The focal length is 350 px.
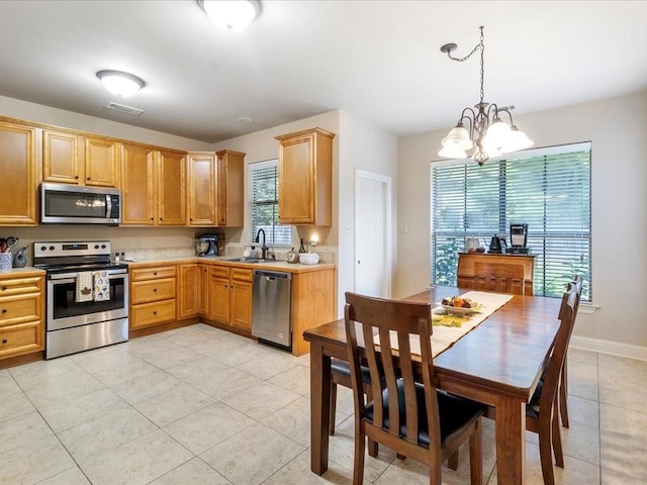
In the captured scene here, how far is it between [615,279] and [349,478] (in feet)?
11.5

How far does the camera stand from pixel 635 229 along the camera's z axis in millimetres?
3486

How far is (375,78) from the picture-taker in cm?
320

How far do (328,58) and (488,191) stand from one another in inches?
109

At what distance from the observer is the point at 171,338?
4125mm

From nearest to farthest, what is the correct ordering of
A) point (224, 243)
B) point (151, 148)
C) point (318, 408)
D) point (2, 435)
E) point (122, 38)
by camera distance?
point (318, 408), point (2, 435), point (122, 38), point (151, 148), point (224, 243)

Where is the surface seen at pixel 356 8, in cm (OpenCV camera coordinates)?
(21, -149, 221)

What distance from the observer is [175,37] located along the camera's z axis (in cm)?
255

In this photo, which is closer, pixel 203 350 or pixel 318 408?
pixel 318 408

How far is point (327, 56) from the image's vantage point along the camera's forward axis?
2.80 metres

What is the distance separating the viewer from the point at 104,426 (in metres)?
2.28

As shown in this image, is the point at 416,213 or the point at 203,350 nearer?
the point at 203,350

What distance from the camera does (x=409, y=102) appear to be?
3779 mm

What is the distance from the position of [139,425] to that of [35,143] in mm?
3090

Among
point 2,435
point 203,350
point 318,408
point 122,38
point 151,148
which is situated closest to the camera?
point 318,408

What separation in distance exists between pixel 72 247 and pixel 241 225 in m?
2.05

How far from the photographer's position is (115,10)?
7.34 feet

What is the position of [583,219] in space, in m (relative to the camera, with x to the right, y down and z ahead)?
(2.88, -0.25, 3.83)

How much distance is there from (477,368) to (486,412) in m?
0.43

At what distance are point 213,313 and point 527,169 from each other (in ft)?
14.1

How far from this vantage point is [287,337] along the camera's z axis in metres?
3.64

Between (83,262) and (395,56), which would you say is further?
(83,262)

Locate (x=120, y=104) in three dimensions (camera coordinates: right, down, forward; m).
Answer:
(-2.27, -1.54, 3.88)
